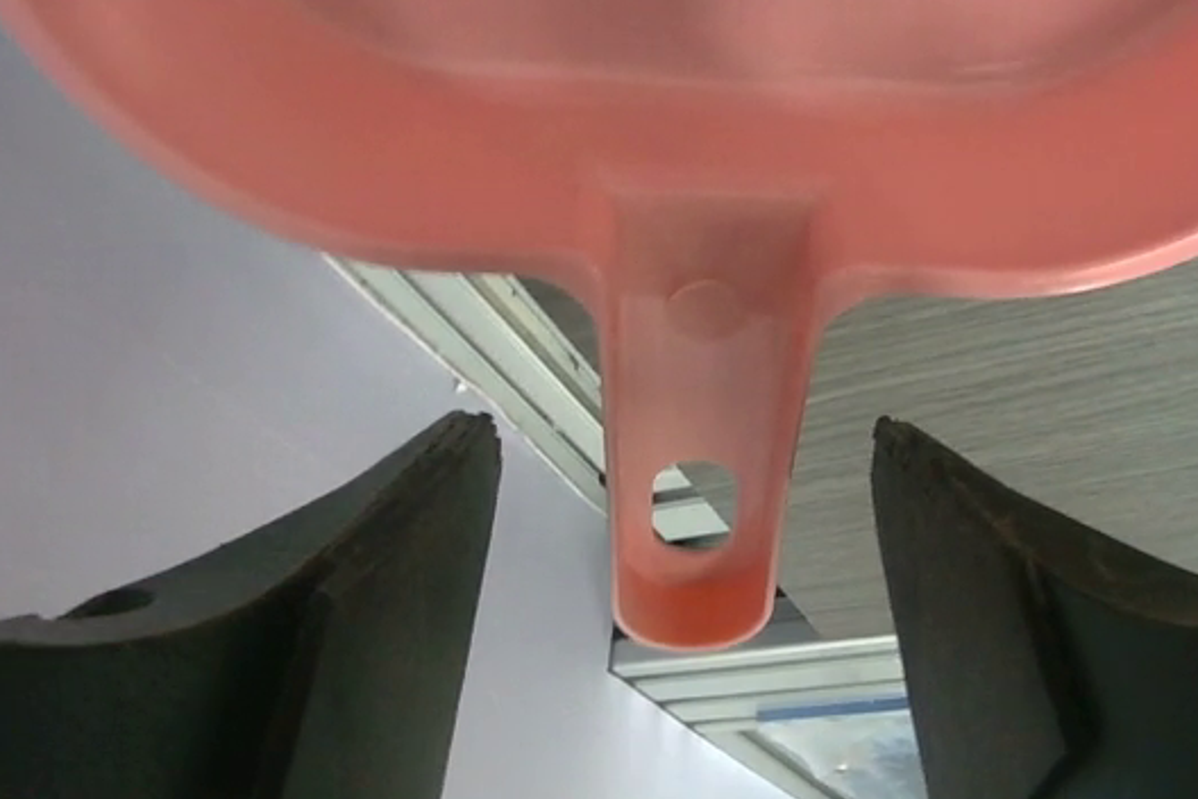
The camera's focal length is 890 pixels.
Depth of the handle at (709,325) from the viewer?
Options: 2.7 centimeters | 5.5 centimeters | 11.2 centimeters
11.2 centimeters
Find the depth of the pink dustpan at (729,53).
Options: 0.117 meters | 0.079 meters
0.117 meters
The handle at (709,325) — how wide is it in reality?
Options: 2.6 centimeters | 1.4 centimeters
2.6 centimeters
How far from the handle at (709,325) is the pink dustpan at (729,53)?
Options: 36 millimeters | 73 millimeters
36 millimeters
